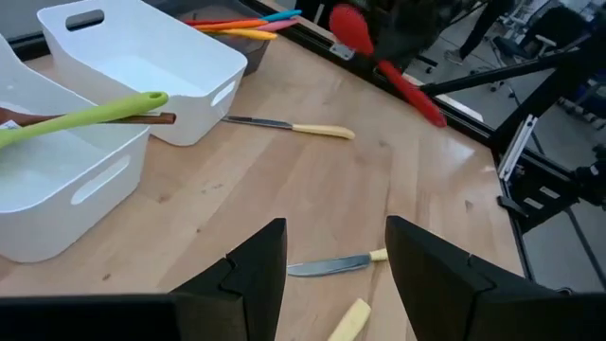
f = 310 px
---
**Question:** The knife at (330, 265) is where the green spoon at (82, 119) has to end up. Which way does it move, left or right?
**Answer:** right

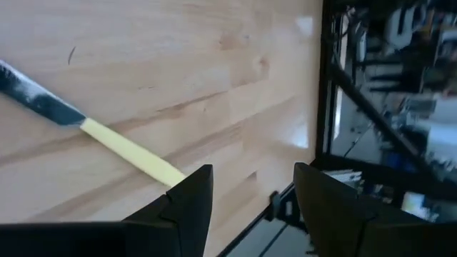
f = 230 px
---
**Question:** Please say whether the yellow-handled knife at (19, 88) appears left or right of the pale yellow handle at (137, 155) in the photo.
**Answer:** left

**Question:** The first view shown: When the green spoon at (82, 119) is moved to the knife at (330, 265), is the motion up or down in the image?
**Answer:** down

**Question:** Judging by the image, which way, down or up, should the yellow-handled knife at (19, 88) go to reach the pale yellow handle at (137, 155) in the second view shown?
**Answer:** down

